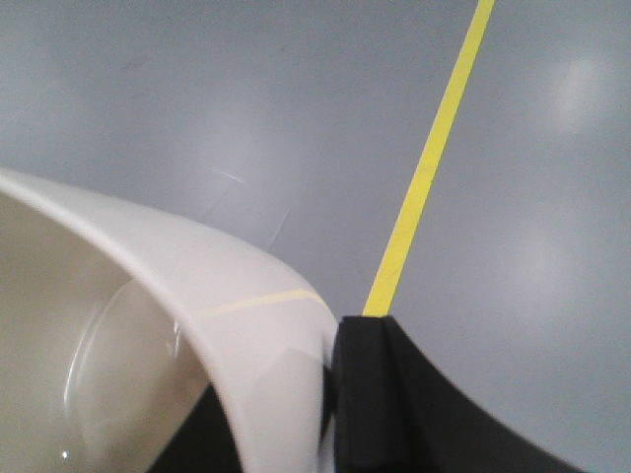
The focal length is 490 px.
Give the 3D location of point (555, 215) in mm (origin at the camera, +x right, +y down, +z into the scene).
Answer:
(611, -17, 1275)

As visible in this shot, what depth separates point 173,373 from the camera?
0.541 ft

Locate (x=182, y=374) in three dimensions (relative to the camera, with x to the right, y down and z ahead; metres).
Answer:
(-0.045, 0.051, 0.163)

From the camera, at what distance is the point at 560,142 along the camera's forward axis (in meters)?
1.410

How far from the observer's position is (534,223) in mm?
1266

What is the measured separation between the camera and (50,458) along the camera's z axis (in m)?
0.163

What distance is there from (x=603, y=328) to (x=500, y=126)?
637 millimetres

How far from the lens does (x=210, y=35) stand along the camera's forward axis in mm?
1808

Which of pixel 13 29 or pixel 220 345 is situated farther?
pixel 13 29

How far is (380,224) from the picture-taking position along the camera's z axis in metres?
1.299

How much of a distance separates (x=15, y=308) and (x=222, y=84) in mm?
1590

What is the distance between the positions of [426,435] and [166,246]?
0.190 feet

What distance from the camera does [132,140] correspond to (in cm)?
153.8

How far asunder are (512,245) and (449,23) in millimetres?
913

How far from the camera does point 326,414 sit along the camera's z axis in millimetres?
104

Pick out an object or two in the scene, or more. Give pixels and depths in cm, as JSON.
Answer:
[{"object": "white bin", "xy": [206, 277], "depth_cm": 9.5}]

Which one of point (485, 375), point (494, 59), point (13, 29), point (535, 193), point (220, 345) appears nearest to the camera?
point (220, 345)

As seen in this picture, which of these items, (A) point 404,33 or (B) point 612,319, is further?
(A) point 404,33
